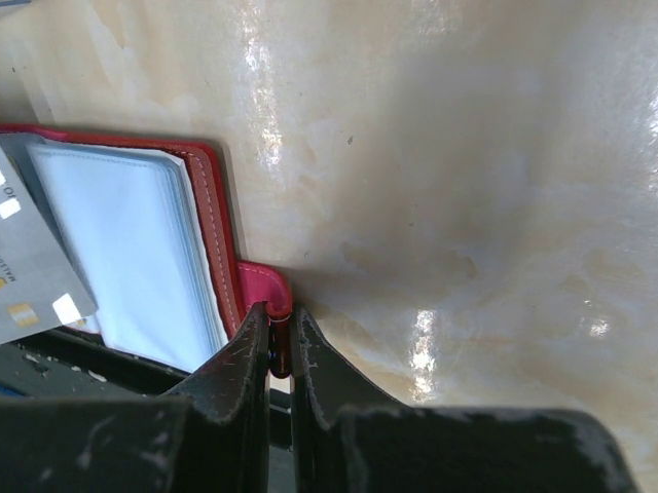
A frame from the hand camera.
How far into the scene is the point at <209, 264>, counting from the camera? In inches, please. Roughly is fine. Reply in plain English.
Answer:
In this image, the depth of the point at <209, 264> is roughly 6 in.
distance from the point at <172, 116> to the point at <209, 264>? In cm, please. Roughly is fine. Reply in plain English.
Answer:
The estimated distance from the point at <209, 264> to the point at <172, 116> is 5 cm.
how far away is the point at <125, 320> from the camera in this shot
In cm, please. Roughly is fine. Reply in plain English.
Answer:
In this image, the depth of the point at <125, 320> is roughly 17 cm.
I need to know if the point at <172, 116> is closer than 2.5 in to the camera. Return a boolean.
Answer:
false
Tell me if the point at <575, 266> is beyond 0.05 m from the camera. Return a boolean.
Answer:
true
